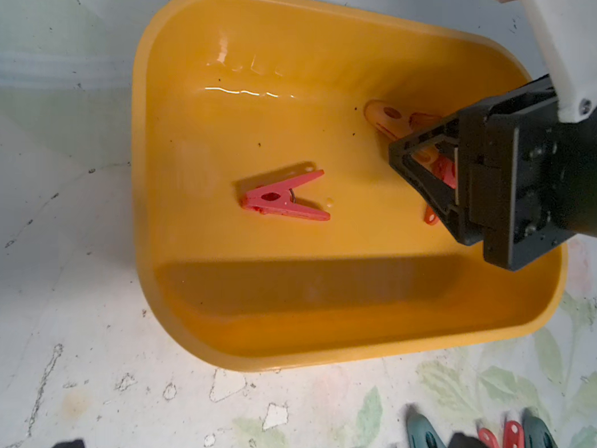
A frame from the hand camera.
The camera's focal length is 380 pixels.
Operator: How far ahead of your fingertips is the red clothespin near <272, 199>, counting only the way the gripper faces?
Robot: Still 15.5 cm.
